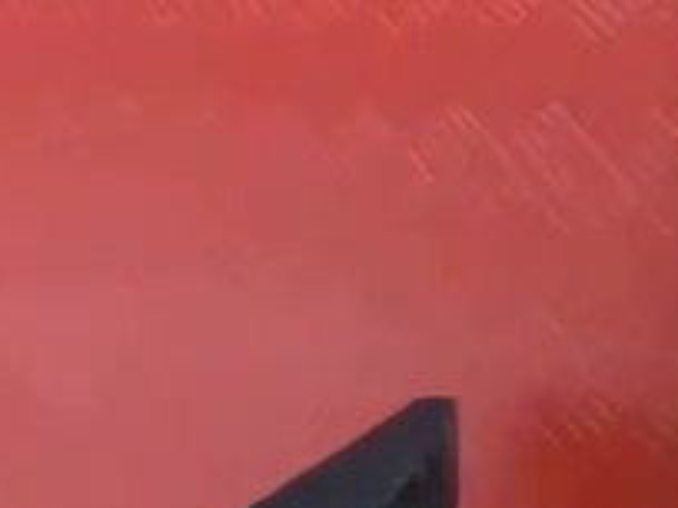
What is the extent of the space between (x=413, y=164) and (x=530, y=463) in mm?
38

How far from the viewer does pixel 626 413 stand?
117 mm

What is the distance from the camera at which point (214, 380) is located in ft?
0.464

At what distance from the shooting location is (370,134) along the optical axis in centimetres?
13.4

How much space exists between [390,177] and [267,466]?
0.126ft

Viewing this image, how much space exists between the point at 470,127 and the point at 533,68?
0.010 m

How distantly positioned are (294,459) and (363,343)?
1.7 centimetres

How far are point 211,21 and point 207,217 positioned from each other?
0.083 ft

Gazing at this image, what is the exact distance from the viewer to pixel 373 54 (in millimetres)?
135

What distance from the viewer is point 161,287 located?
14.6 cm

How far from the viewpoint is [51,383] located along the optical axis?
15.2cm

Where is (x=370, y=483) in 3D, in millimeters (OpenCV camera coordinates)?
(3, 17, 83)

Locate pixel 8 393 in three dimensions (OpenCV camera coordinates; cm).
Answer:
(-4.2, 1.8, 15.5)

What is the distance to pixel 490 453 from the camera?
0.124m

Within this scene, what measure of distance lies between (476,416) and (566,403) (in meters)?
0.011

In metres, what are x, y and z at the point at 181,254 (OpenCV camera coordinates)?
(-0.019, 0.000, 0.145)

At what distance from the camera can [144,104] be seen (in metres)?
0.149

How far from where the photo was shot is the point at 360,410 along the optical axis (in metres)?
0.132
